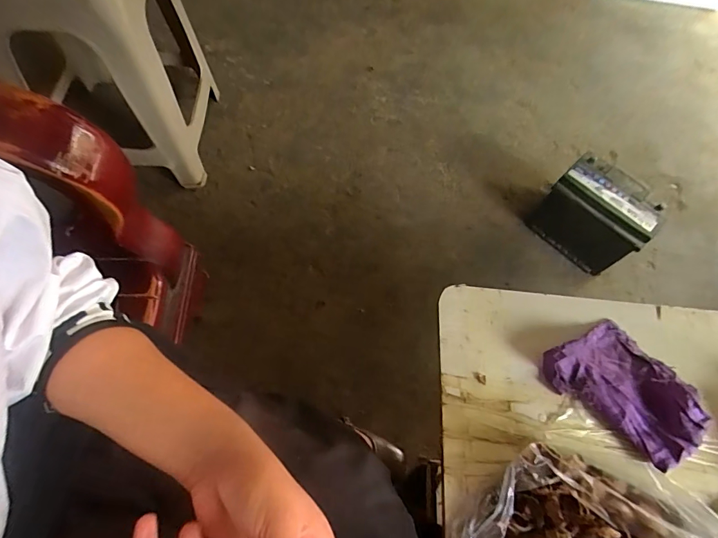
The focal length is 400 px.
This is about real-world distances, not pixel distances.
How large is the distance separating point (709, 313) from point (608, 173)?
1.609 feet

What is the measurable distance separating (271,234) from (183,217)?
0.232 metres

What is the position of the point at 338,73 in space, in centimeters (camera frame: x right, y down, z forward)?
(-6.4, -60.8, 124.6)

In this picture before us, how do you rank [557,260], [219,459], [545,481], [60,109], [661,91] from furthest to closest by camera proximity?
1. [661,91]
2. [557,260]
3. [60,109]
4. [545,481]
5. [219,459]

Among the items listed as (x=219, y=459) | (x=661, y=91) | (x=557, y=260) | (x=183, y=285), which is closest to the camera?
(x=219, y=459)

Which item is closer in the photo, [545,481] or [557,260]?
[545,481]

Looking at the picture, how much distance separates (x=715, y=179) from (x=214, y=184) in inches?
54.30

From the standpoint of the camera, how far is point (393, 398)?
0.852 m

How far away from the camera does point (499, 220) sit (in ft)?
3.393

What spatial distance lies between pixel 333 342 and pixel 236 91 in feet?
2.783

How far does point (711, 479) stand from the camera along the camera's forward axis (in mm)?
412

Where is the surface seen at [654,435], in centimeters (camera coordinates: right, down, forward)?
(30.2, 17.0, 41.0)

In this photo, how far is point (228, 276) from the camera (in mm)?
940

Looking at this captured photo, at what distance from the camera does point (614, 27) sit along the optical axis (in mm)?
1227

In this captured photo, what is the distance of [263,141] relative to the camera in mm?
1144

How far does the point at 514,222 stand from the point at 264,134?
28.69 inches

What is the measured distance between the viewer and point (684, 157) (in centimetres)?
114.4

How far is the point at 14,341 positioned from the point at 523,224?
1017mm

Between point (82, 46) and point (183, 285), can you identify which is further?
point (82, 46)

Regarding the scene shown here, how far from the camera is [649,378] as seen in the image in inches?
16.82

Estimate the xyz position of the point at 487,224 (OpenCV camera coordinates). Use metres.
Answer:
(0.329, -0.115, 1.030)

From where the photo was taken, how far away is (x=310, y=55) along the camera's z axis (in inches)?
49.31

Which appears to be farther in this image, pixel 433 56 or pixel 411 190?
pixel 433 56
